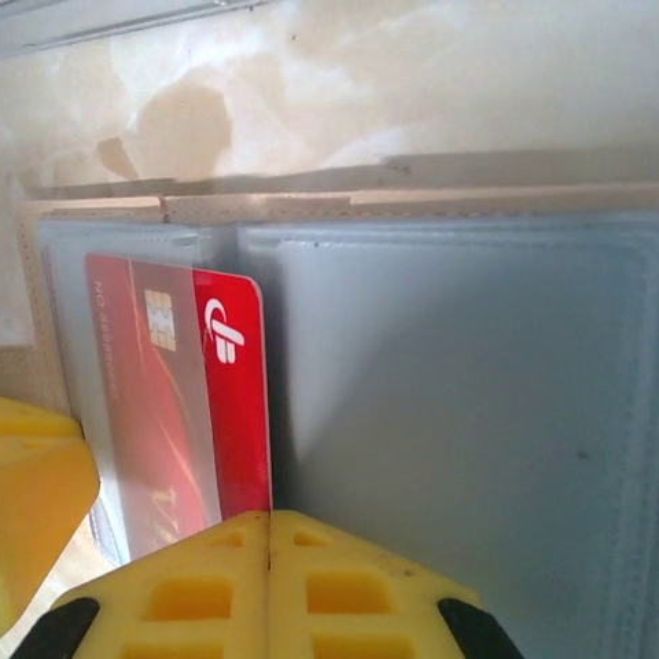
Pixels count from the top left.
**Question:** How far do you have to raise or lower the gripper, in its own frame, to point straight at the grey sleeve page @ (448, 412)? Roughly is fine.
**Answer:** Offset is 3 centimetres up.

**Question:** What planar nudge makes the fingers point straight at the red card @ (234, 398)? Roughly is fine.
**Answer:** About 1 centimetre to the left and 2 centimetres up.

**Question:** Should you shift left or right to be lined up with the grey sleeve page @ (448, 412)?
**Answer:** Right, judging by the image.

